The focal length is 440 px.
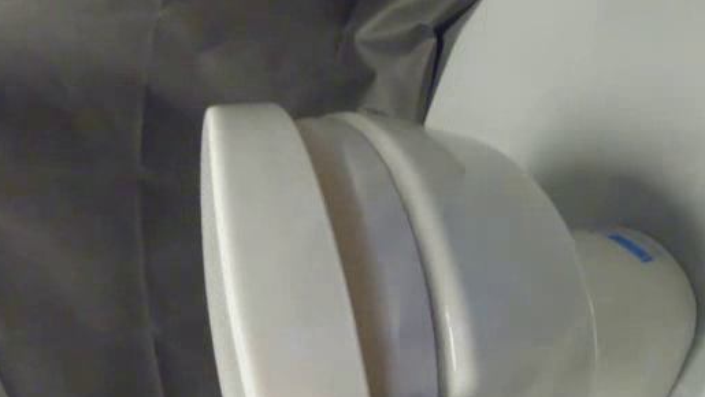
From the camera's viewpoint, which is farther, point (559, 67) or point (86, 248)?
point (86, 248)

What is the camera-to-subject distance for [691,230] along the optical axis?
0.940ft

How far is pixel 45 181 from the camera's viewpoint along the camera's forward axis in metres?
0.693

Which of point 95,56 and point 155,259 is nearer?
point 95,56

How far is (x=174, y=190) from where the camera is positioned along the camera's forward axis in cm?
83.7

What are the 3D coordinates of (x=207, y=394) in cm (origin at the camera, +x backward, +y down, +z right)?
(-96.9, 54.3, -38.7)

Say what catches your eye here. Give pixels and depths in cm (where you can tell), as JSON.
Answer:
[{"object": "seat", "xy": [378, 286]}, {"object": "bowl", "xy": [509, 300]}, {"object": "pedestal", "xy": [641, 314]}, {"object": "black cloth wall", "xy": [71, 190], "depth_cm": 72.7}]

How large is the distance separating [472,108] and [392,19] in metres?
0.332

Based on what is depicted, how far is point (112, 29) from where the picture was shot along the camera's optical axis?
25.95 inches

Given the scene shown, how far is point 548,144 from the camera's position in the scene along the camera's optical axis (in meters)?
0.470

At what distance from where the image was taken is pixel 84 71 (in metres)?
0.673

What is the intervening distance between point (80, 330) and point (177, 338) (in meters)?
0.237

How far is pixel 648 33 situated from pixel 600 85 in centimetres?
9.1

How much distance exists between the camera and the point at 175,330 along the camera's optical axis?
90.2 cm

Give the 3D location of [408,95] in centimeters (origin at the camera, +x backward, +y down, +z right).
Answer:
(-87.6, -24.5, 10.7)

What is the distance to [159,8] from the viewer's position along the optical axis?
67.5cm

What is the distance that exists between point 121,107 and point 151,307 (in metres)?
0.479
